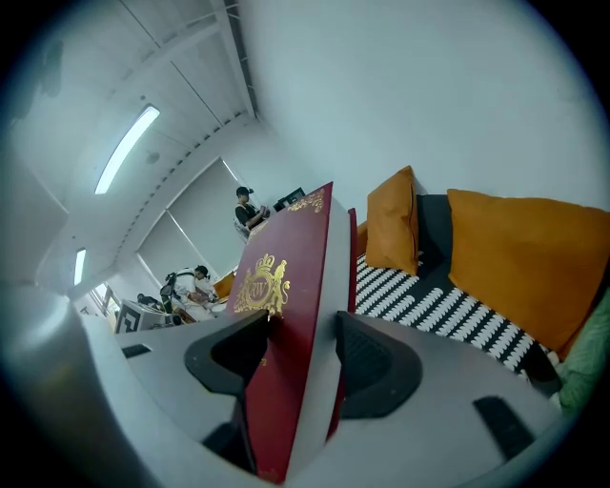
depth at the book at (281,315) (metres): 0.10
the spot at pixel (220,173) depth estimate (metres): 2.46
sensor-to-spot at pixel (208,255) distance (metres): 2.87
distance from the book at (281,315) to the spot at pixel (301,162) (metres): 2.34
